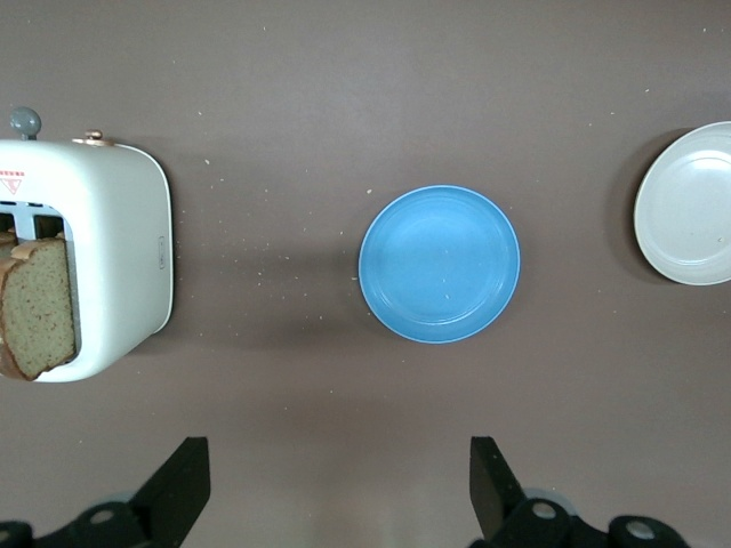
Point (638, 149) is 0.0 centimetres above the table.
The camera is 55.3 centimetres above the table.
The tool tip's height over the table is 40.8 centimetres.
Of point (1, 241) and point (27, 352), point (1, 241) is lower.
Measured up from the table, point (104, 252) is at 15.4 centimetres.
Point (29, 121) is 14.6 centimetres above the table.
